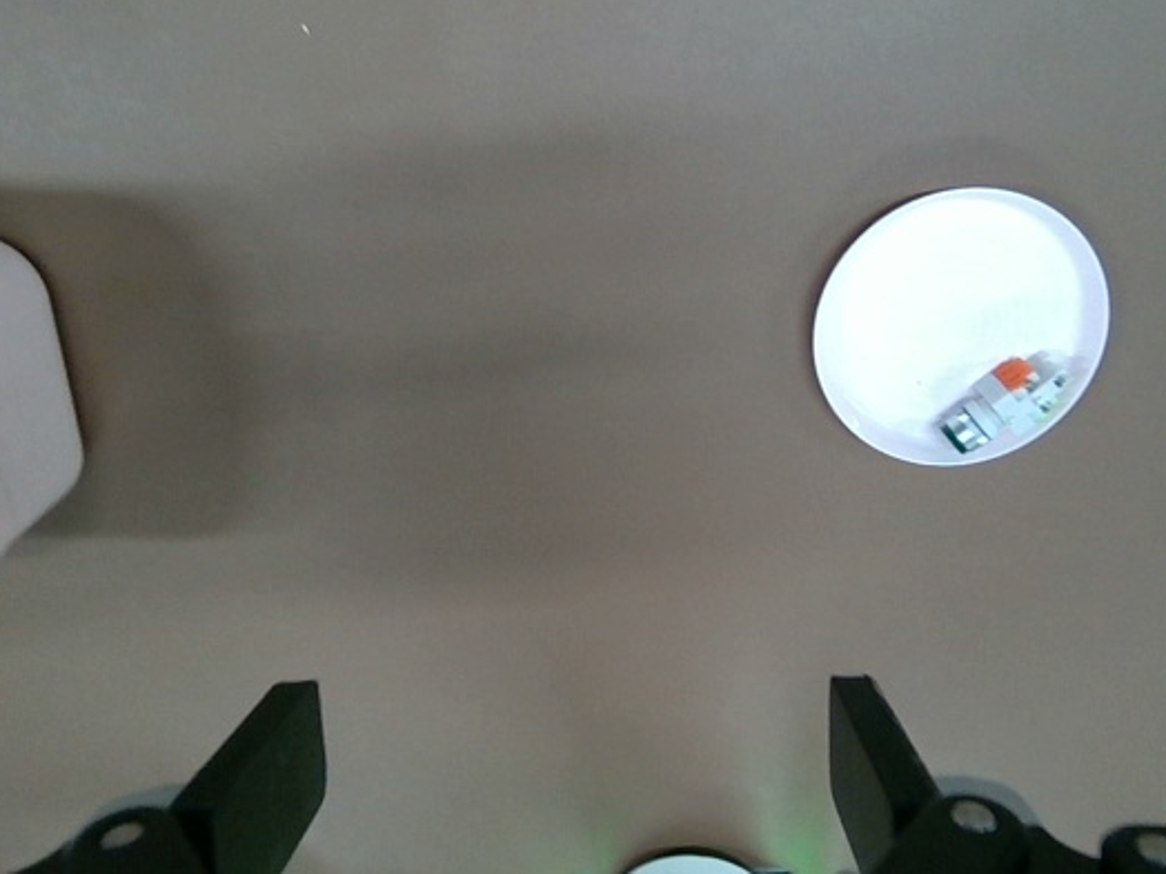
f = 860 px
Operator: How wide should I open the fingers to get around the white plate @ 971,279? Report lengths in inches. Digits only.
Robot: 7.3
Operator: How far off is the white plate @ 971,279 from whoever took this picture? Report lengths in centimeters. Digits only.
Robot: 54.9
